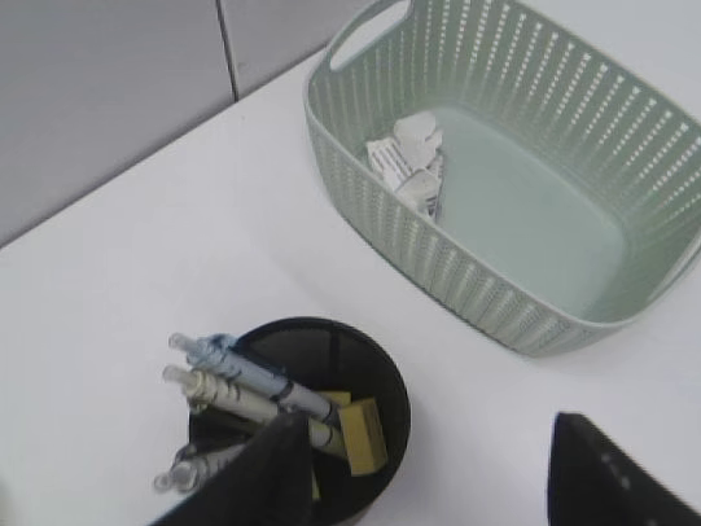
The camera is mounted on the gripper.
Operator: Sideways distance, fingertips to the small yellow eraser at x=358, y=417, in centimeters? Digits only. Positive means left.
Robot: +2.8
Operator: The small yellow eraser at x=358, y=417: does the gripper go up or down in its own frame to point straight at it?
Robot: down
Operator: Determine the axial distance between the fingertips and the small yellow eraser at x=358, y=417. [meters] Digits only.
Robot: 0.144
